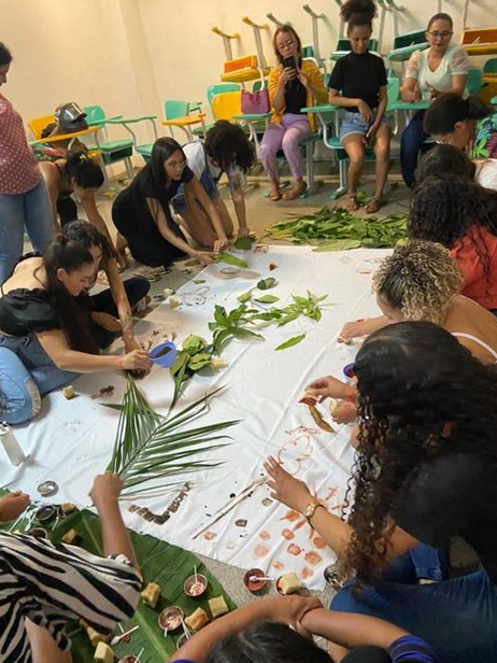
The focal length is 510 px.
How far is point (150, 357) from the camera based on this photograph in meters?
2.36

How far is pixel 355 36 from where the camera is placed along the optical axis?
402 centimetres

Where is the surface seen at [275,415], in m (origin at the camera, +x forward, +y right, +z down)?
(2.10, 0.11, 0.34)

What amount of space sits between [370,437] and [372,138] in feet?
12.1

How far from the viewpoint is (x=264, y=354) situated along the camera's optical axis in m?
2.49

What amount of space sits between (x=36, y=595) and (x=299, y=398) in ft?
4.54

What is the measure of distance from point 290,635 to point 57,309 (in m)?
1.80

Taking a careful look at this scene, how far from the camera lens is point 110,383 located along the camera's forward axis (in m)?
2.45

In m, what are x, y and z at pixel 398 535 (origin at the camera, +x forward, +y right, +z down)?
(1.16, 0.34, 0.46)

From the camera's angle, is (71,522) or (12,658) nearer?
(12,658)

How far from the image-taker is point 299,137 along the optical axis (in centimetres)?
446

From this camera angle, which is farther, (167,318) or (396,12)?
(396,12)

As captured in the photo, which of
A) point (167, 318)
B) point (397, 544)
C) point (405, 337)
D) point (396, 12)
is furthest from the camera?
point (396, 12)

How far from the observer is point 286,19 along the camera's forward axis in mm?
5234

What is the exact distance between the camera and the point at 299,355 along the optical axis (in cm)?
243

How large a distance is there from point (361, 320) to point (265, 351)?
1.63ft

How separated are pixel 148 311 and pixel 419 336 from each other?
231 centimetres

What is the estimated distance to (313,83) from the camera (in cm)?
452

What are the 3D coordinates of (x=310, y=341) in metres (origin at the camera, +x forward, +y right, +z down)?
(2.51, 0.30, 0.05)

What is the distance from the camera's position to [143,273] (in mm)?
3596

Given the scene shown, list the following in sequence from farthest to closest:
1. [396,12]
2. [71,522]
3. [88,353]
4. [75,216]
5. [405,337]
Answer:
[396,12], [75,216], [88,353], [71,522], [405,337]

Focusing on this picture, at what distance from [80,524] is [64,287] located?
972 mm

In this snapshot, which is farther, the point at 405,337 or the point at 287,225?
the point at 287,225
